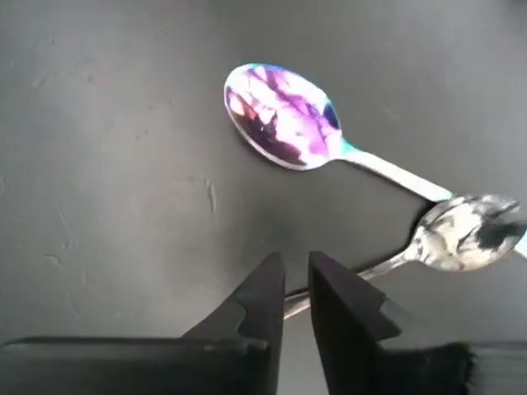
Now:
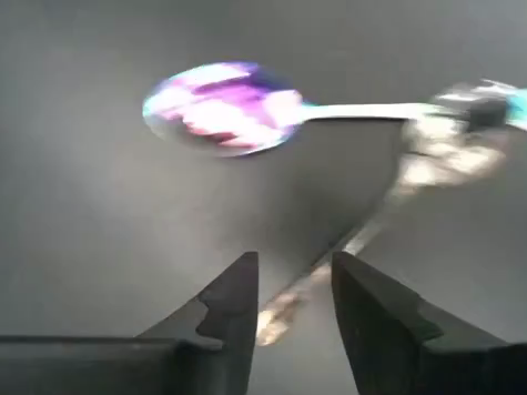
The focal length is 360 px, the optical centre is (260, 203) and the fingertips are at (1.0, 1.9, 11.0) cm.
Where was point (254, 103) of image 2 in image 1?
[314, 127]
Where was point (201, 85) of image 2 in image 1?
[289, 93]
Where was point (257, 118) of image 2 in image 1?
[310, 141]
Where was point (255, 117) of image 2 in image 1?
[309, 139]
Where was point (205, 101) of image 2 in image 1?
[285, 108]
